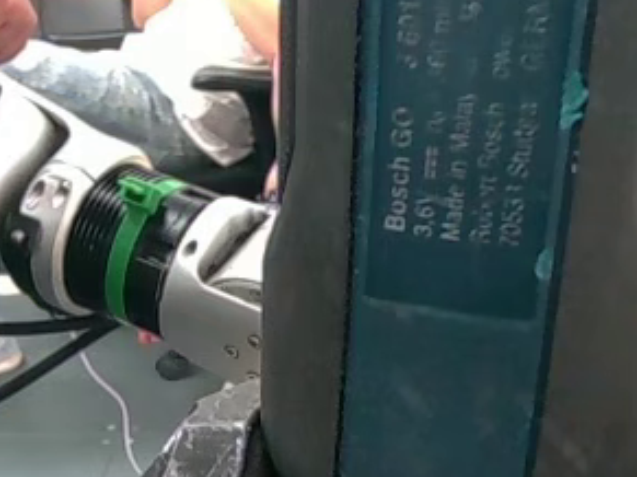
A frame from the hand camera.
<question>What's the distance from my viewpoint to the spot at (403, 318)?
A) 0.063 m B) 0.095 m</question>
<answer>A</answer>
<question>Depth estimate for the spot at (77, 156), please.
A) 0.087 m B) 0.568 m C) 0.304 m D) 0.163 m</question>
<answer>C</answer>
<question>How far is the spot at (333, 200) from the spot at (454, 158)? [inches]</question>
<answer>0.4 in</answer>
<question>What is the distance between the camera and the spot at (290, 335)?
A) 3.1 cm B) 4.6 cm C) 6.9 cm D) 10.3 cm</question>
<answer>C</answer>
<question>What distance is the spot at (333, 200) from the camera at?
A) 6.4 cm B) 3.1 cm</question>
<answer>A</answer>
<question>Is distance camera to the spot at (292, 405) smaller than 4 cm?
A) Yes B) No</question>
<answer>B</answer>
